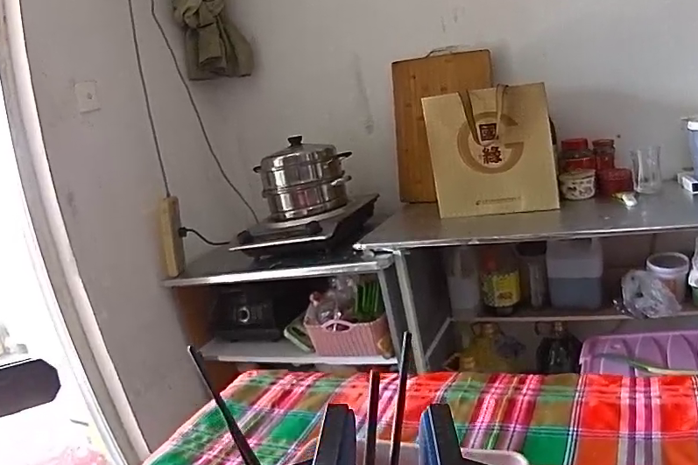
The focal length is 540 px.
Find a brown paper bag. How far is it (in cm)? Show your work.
Position in the image: (490, 139)
Endpoints: (432, 161), (552, 143)
Apparent size = √((552 - 432)² + (161 - 143)²) = 121 px
Physical size ≈ 30.4 cm
Distance = focal length × physical size / apparent size = 540 × 30.4 / 121 = 135.7 cm
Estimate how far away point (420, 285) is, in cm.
139.4
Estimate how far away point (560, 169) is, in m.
1.39
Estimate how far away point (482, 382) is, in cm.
63.6
